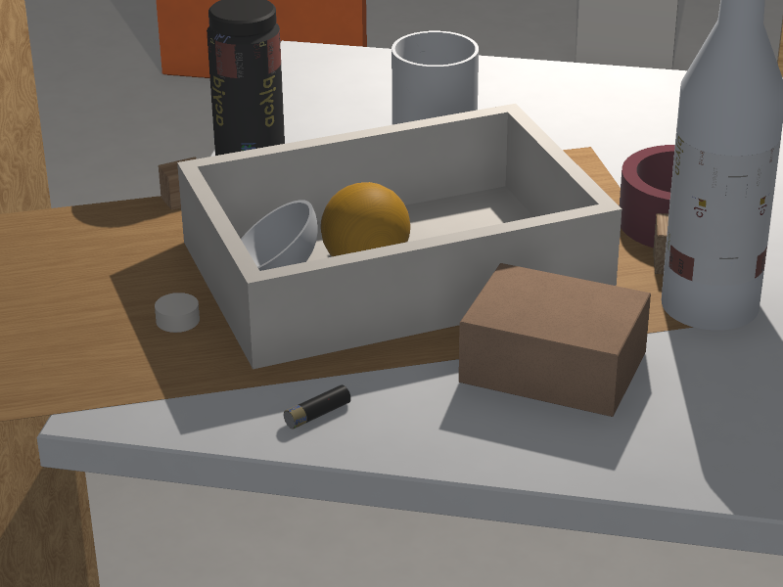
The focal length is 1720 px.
**what depth is the surface at <651, 199> at
In metres, please. Leave out the unit.**
1.40

**what depth is the surface at <460, 246> at
In metres, please. Leave out the unit.**
1.29

**what depth is the bowl at <281, 234> at
In metres, please. Leave out the unit.**
1.40

